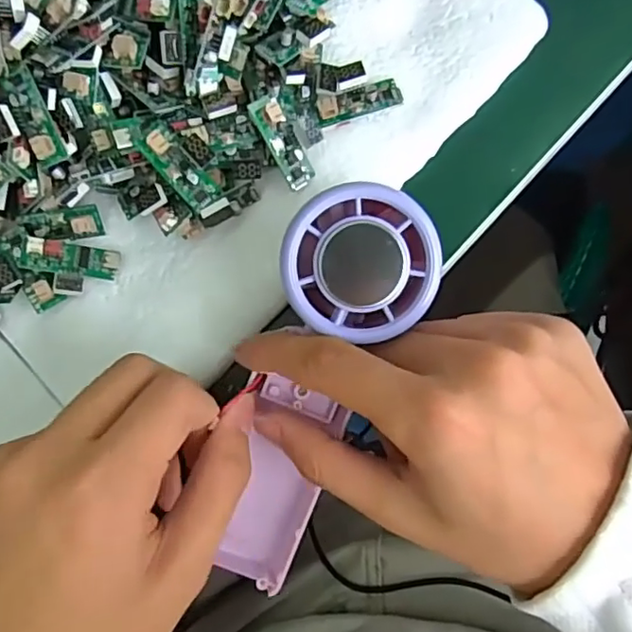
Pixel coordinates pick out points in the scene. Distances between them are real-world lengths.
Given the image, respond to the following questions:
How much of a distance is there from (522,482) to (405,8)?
208mm

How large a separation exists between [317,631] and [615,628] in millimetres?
217

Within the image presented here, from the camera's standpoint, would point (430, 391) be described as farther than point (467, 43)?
No

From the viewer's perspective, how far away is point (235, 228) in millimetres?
262

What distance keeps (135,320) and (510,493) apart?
17.1cm

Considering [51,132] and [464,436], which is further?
[51,132]

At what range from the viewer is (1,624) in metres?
0.167

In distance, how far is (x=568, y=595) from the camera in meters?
0.182

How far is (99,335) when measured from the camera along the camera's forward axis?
0.866 ft

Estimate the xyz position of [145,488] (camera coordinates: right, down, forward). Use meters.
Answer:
(-0.052, 0.053, 0.180)

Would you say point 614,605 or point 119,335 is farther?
point 119,335

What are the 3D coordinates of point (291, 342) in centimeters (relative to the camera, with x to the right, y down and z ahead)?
(-0.9, 0.9, 20.9)

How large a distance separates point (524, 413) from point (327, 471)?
0.074m

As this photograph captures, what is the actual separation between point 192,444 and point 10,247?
0.127 meters

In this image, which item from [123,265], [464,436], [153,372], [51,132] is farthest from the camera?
[123,265]

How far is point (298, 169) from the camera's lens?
25.3 centimetres

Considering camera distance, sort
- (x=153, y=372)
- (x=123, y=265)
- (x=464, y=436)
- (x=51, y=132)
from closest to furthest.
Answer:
(x=464, y=436) → (x=153, y=372) → (x=51, y=132) → (x=123, y=265)

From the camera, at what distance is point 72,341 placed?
26.5 centimetres

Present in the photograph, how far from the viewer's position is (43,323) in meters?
0.266

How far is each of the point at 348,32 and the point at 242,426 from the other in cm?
18.0

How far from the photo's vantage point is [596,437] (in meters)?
0.190

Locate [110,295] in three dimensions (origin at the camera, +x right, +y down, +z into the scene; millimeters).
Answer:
(-92, -9, 265)

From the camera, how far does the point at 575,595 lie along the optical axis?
182 mm
